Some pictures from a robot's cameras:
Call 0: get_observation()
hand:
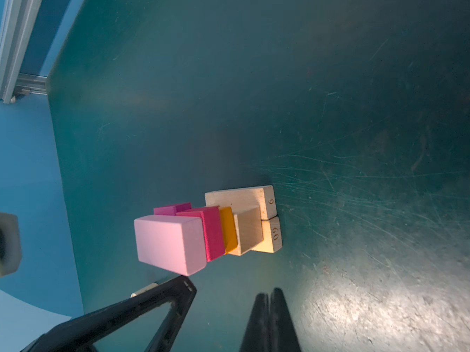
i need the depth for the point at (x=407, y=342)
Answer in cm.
About 14 centimetres from the camera.
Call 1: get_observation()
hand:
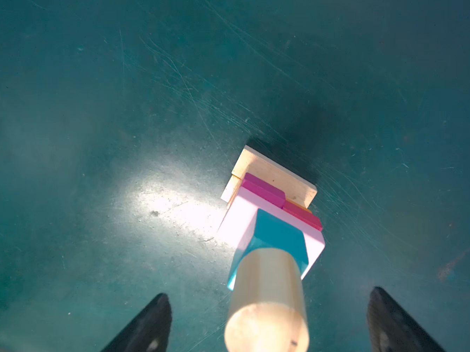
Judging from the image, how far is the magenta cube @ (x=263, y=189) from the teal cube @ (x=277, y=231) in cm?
About 4 centimetres apart.
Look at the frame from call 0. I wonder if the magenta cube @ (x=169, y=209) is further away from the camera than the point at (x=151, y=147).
nope
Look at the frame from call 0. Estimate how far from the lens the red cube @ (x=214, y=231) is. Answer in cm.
Roughly 16 centimetres from the viewpoint.
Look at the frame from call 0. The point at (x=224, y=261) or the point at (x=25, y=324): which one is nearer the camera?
Closer: the point at (x=224, y=261)
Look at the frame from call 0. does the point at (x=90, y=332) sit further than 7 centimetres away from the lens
yep
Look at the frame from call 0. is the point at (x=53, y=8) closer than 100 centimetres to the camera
yep
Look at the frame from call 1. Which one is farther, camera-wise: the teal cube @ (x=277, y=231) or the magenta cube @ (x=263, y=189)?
The more distant is the magenta cube.
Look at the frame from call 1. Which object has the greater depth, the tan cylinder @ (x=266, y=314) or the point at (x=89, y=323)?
I'd go with the point at (x=89, y=323).
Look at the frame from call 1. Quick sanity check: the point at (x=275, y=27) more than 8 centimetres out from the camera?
yep
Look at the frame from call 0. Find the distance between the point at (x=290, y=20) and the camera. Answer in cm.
That's 17 centimetres.
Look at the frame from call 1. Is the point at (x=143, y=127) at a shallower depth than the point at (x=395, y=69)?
nope
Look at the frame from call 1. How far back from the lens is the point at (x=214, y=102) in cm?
It's about 21 centimetres away.
